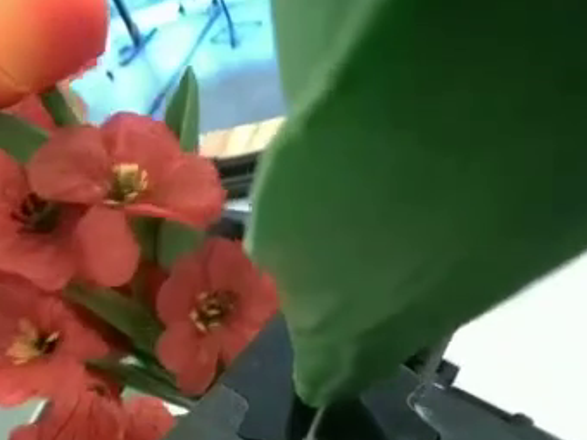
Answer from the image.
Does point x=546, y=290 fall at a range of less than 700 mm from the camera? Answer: Yes.
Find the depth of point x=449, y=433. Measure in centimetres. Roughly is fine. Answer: 6 cm.
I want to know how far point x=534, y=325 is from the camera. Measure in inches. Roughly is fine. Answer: 14 in.
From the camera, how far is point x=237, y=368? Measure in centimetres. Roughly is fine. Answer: 8 cm.
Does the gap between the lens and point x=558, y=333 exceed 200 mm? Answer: Yes.
